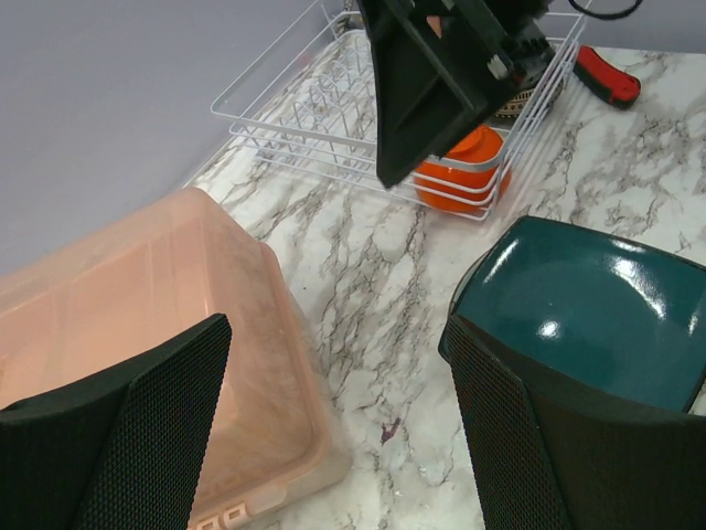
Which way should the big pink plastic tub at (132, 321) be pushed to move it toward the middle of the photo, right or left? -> right
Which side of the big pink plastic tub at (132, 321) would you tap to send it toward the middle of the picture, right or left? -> left
